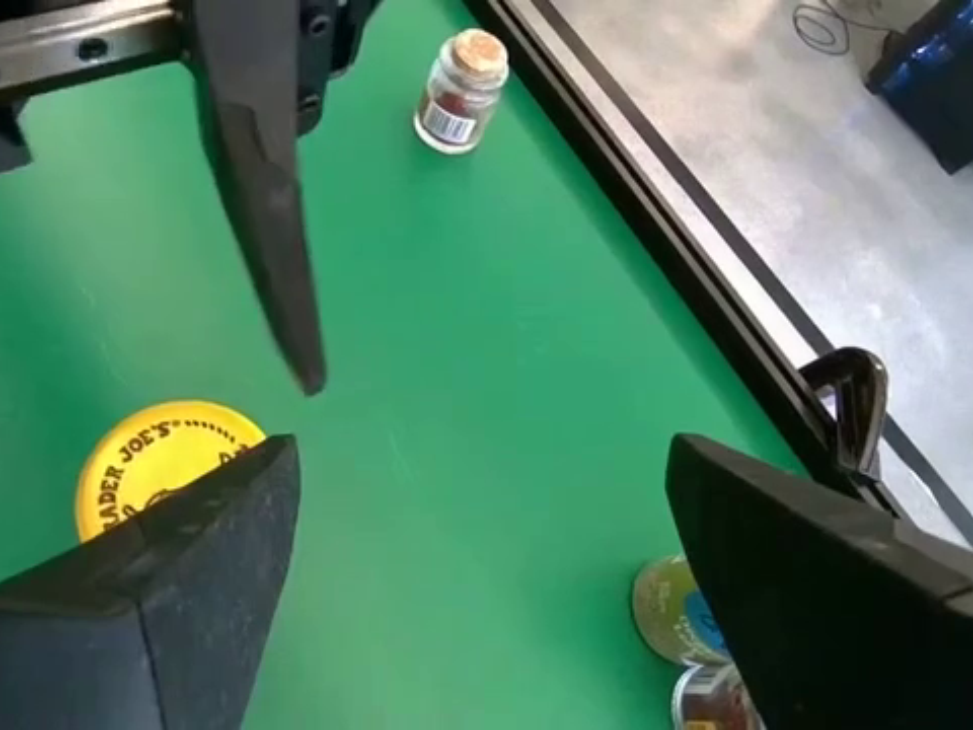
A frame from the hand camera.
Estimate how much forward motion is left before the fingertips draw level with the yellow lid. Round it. 4 cm
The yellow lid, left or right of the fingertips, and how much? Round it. Left: 7 cm
